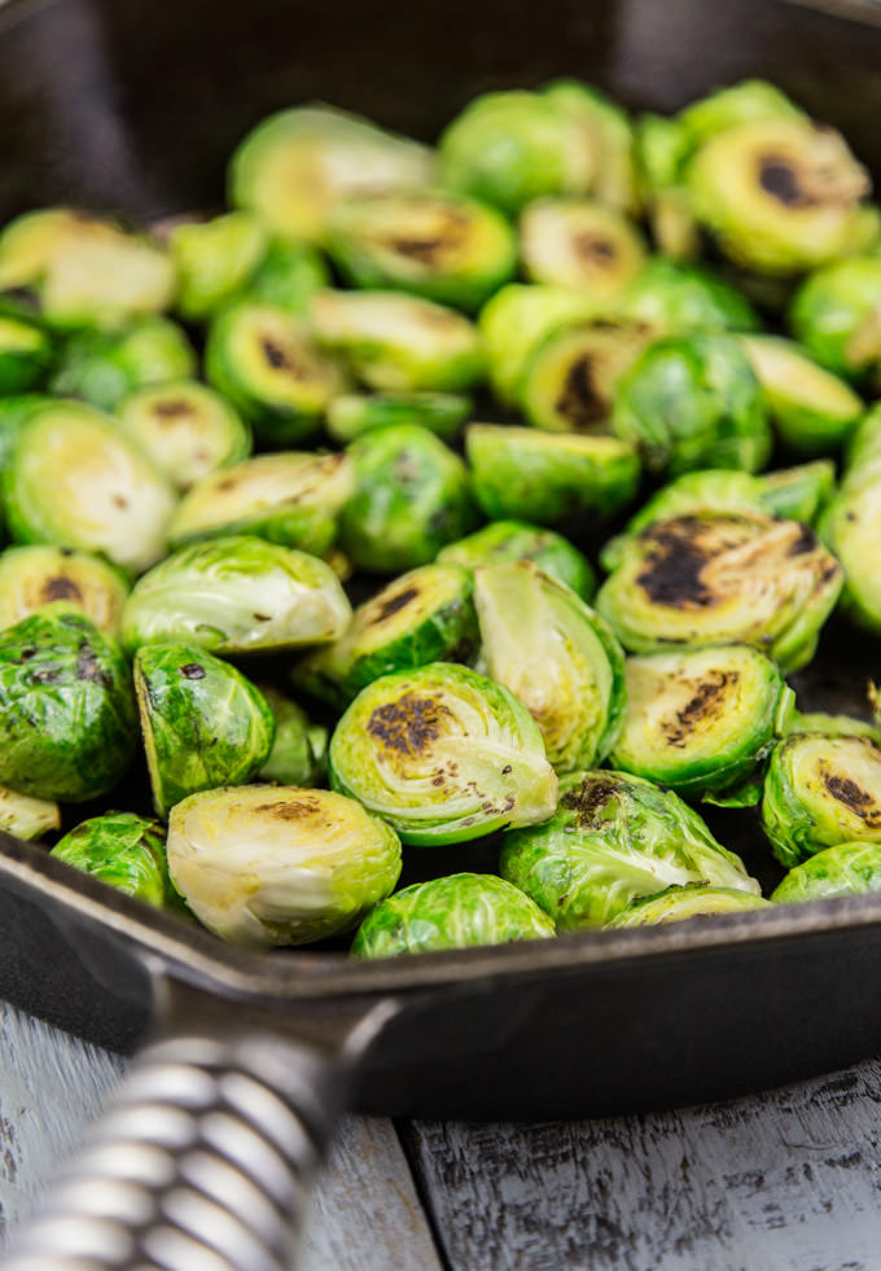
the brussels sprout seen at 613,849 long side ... 4 centimetres
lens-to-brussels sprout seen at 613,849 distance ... 30 centimetres
